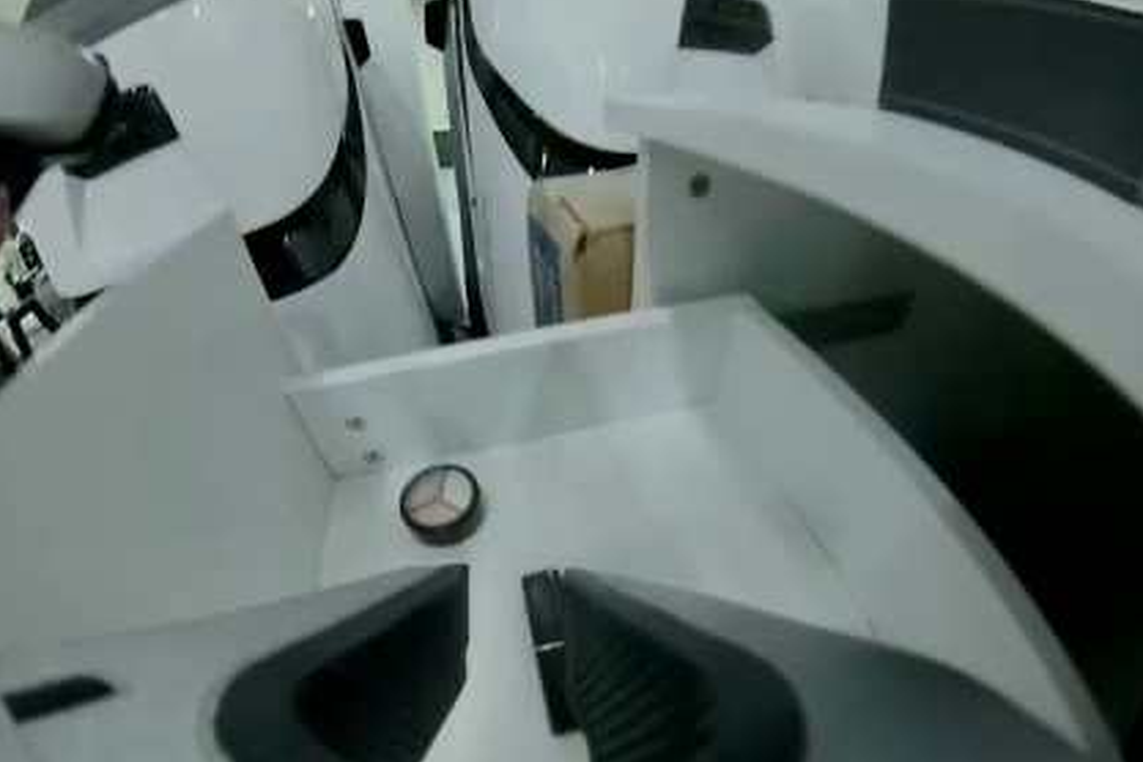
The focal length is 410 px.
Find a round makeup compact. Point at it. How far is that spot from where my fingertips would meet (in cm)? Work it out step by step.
Where the fingertips would meet: pixel (502, 565), depth ≈ 10.7 cm
Round makeup compact: pixel (439, 505), depth ≈ 23.3 cm
Ahead = object depth − fingertip depth = 23.3 − 10.7 = 12.6 cm
Right of the fingertips ≈ -4.4 cm
Down from the fingertips ≈ 2.6 cm
Distance = √(ahead² + right² + down²) = √(12.6² + (-4.4)² + 2.6²) = 13.6 cm
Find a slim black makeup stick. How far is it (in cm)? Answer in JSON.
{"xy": [546, 656], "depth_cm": 15.9}
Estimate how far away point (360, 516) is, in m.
0.251
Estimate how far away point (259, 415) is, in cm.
19.6
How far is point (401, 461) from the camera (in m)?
0.272
